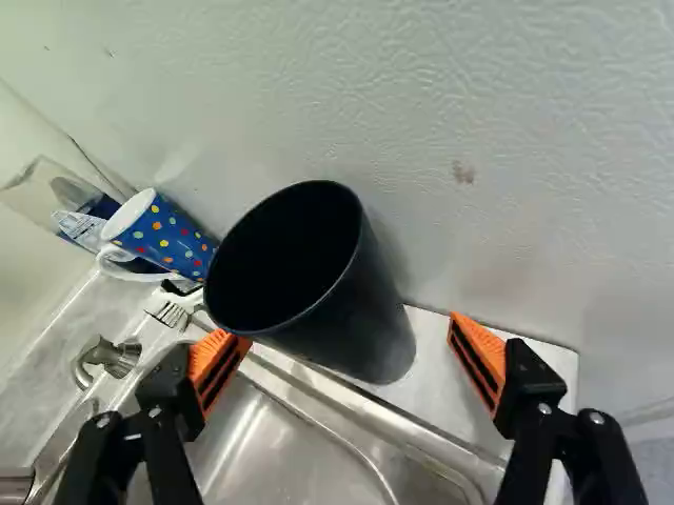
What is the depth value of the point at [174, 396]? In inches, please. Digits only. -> 4
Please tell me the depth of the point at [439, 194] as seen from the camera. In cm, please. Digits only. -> 13
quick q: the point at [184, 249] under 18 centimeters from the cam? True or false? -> False
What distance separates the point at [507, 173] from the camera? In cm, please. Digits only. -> 10
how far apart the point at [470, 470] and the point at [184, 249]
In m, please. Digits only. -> 0.40
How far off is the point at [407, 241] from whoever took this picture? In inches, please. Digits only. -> 7
